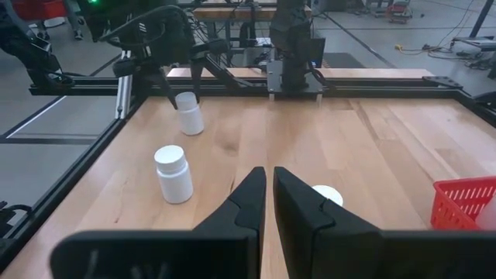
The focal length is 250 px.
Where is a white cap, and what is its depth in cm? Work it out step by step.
Position in the image: (169, 157)
Edges: (156, 163), (184, 155)
Size in pixels = √((184 − 156)² + (163 − 155)²) = 29 px
Real size ≈ 3.3 cm
Distance from the camera = focal length × real size ÷ size in pixels = 250 × 3.3 ÷ 29 = 28.4 cm
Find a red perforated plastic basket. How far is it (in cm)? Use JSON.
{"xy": [463, 194], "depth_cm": 28.4}
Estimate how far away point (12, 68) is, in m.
3.322
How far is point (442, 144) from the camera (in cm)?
43.3
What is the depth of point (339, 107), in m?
0.553
